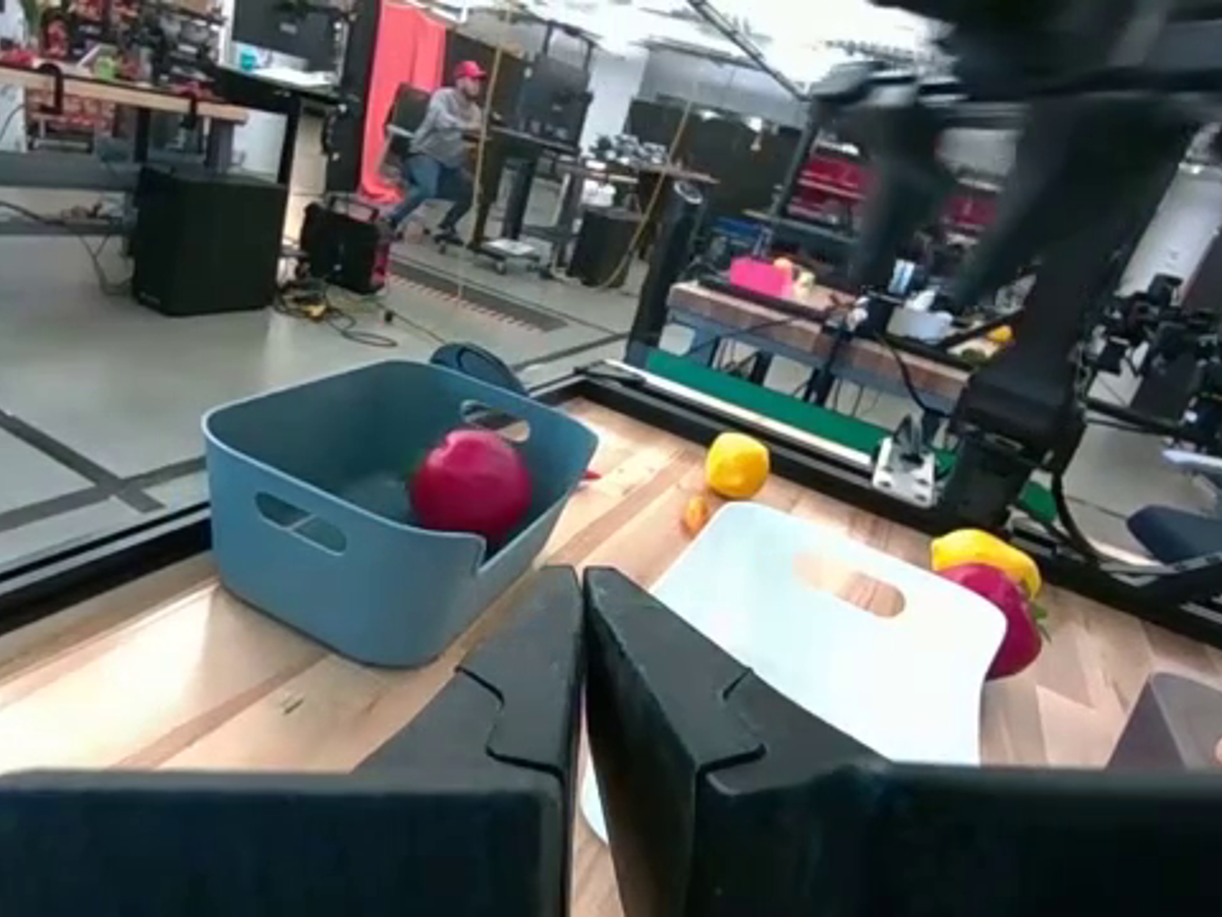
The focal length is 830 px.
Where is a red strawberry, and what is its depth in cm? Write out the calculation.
Location: (472, 480)
Edge pixels: (417, 468), (528, 499)
Span in pixels = √((528 − 417)² + (499 − 468)²) = 115 px
Actual span ≈ 6.1 cm
Depth = focal length × actual span ÷ span in pixels = 830 × 6.1 ÷ 115 = 44.0 cm
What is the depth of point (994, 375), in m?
0.637
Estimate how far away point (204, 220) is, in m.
3.505
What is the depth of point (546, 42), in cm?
437.4
